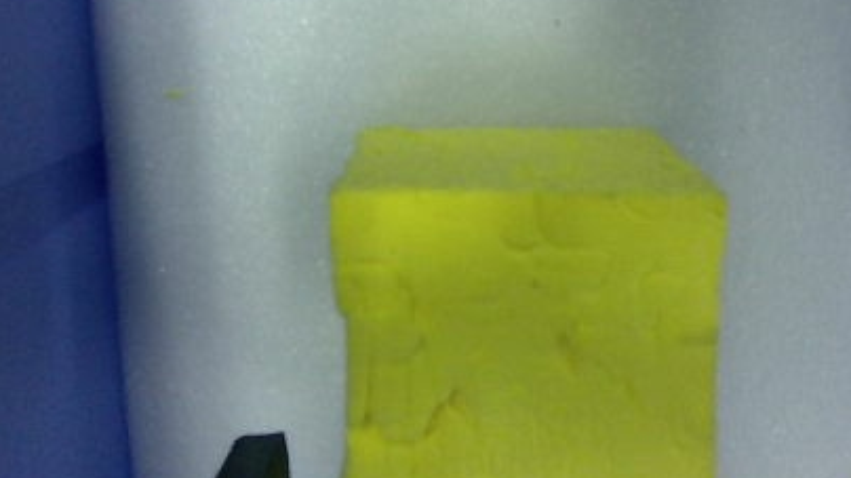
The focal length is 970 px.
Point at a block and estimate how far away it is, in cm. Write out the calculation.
Location: (529, 272)
Edges: (348, 361), (715, 361)
Size in the image = 715 - 348 = 367 px
Actual size ≈ 5.4 cm
Distance = focal length * actual size / size in the image = 970 * 5.4 / 367 = 14.3 cm
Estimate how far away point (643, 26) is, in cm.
19.2
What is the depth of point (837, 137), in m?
0.19
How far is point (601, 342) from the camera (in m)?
0.14
